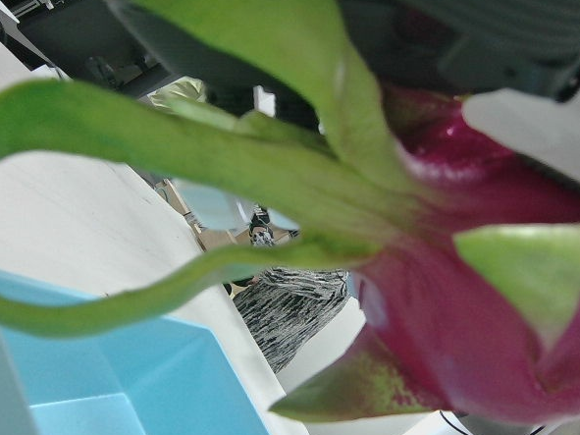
Give a pixel on the fruit, and its distance along the optical axis in cm. Write NOT_FOUND for anything that's not in the picture.
<473, 302>, 10.0 centimeters

i need the depth for the surface at <221, 175>
[cm]
9.2

